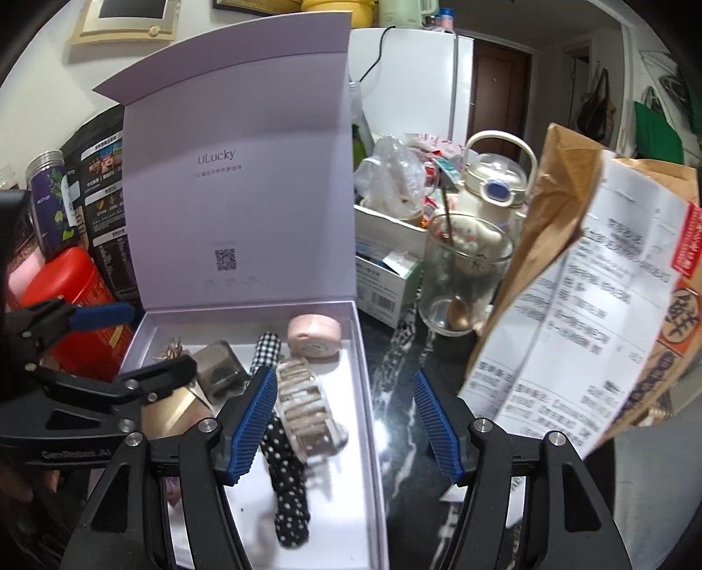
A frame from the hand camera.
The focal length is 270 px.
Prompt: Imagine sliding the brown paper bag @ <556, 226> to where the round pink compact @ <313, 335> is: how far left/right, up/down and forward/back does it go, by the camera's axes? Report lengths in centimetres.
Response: left 14.2, down 7.0, forward 11.8

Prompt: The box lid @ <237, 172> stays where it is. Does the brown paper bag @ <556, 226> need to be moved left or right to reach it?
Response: left

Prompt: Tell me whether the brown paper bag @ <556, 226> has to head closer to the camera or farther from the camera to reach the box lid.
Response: farther

